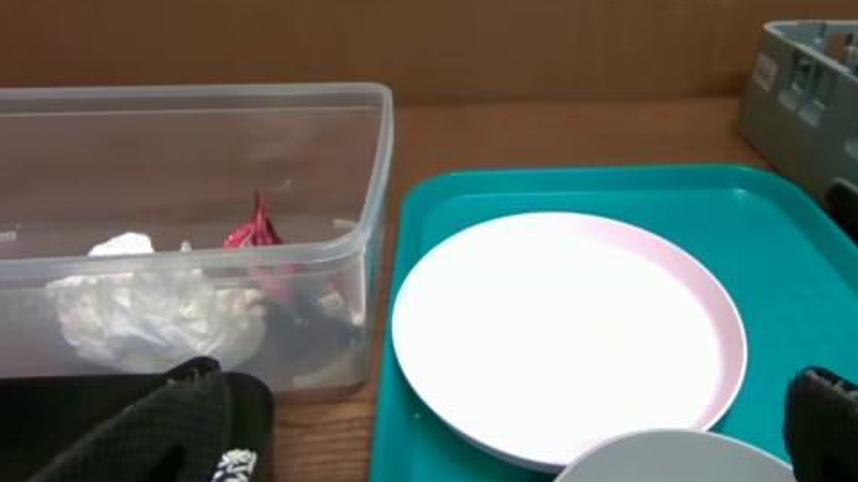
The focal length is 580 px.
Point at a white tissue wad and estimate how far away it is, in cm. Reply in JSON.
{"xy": [144, 319], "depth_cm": 24.4}
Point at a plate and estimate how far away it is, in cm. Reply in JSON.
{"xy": [570, 341], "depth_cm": 31.7}
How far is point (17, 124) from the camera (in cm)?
36.3
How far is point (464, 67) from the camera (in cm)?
59.0
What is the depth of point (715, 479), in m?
0.216
